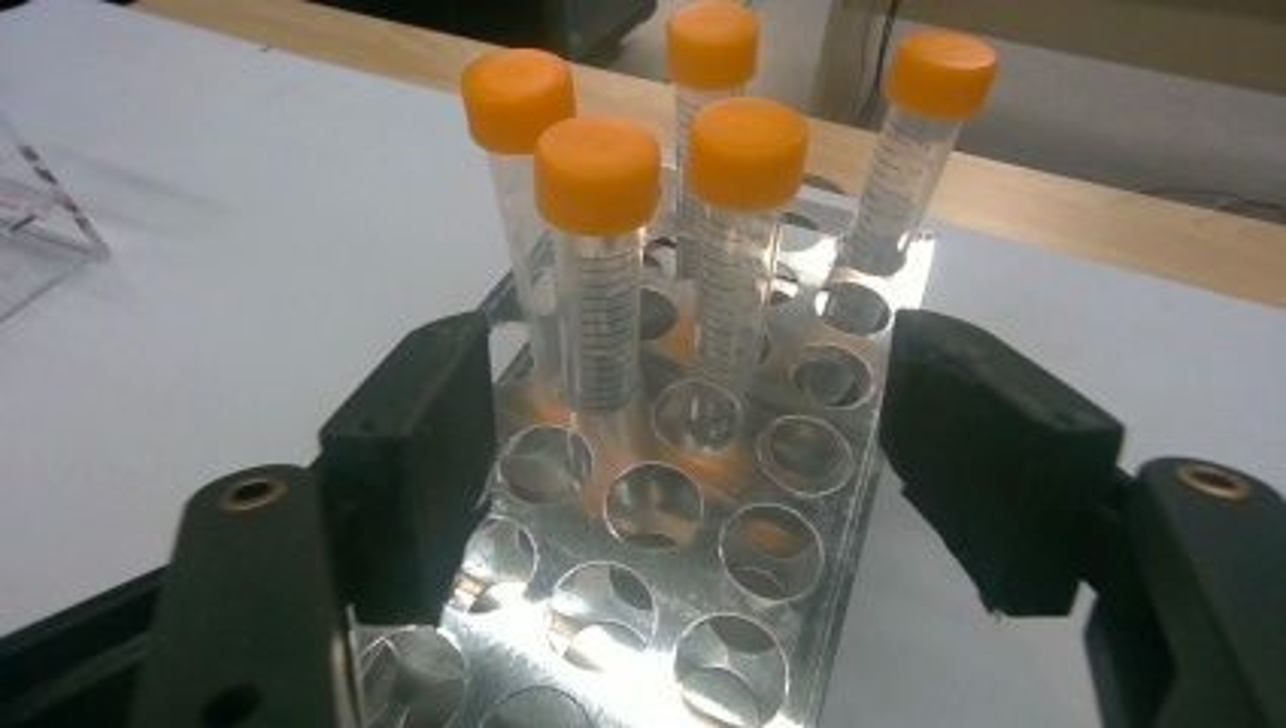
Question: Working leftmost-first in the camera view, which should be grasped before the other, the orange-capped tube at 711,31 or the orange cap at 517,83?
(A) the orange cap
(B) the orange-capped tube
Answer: A

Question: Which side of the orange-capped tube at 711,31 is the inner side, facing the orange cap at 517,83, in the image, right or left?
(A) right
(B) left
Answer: B

